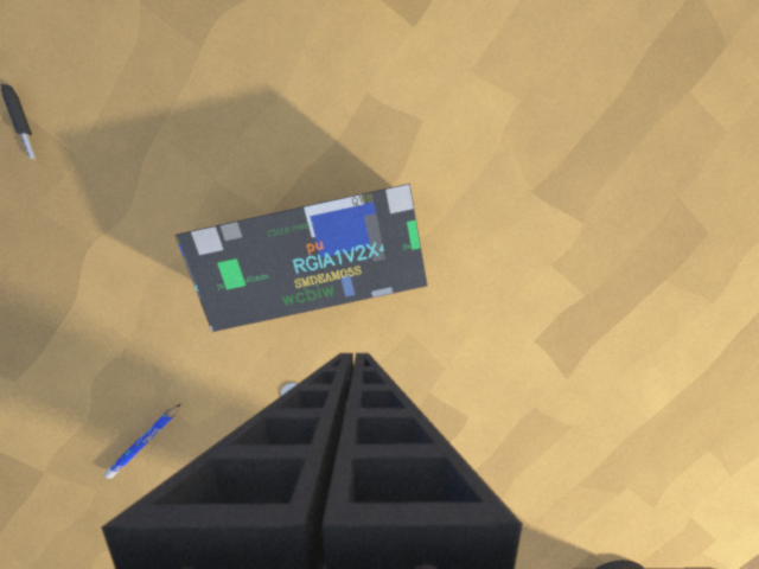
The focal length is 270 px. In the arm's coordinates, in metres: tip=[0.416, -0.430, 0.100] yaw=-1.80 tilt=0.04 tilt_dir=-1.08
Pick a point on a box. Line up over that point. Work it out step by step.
Box: pixel (305, 257)
Where the gripper would land: (362, 291)
Error right in the picture ≈ -0.036 m
Error up in the picture ≈ 0.038 m
Picture right, in the arm's axes = (cos(yaw), sin(yaw)) = (cos(-1.80), sin(-1.80)) = (-0.227, -0.974)
Picture up, in the arm's axes = (-sin(yaw), cos(yaw)) = (0.974, -0.227)
Move = error right × picture right + error up × picture up = -0.036 × (-0.227, -0.974) + 0.038 × (0.974, -0.227) = (0.045, 0.026) m
Target = tip + move = (0.416, -0.430) + (0.045, 0.026) = (0.461, -0.404) m
Distance to move = √(0.045² + 0.026²) = 0.052 m
Already lined up (within 0.02 m)? 0.052 ≥ 0.02, so no
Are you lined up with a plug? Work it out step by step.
Plug: pixel (18, 117)
Where the gripper would land: (362, 291)
Error right in the picture ≈ -0.251 m
Error up in the picture ≈ 0.137 m
Picture right, in the arm's axes = (cos(yaw), sin(yaw)) = (cos(-1.80), sin(-1.80)) = (-0.227, -0.974)
Picture up, in the arm's axes = (-sin(yaw), cos(yaw)) = (0.974, -0.227)
Move = error right × picture right + error up × picture up = -0.251 × (-0.227, -0.974) + 0.137 × (0.974, -0.227) = (0.190, 0.213) m
Target = tip + move = (0.416, -0.430) + (0.190, 0.213) = (0.606, -0.217) m
Distance to move = √(0.190² + 0.213²) = 0.285 m
Lined up (within 0.02 m)? 0.285 ≥ 0.02, so no
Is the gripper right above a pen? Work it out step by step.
Pen: pixel (141, 442)
Where the gripper would land: (362, 291)
Error right in the picture ≈ -0.215 m
Error up in the picture ≈ -0.146 m
Picture right, in the arm's axes = (cos(yaw), sin(yaw)) = (cos(-1.80), sin(-1.80)) = (-0.227, -0.974)
Picture up, in the arm's axes = (-sin(yaw), cos(yaw)) = (0.974, -0.227)
Move = error right × picture right + error up × picture up = -0.215 × (-0.227, -0.974) + (-0.146) × (0.974, -0.227) = (-0.093, 0.243) m
Target = tip + move = (0.416, -0.430) + (-0.093, 0.243) = (0.323, -0.187) m
Distance to move = √((-0.093)² + 0.243²) = 0.260 m
Lined up (within 0.02 m)? 0.260 ≥ 0.02, so no
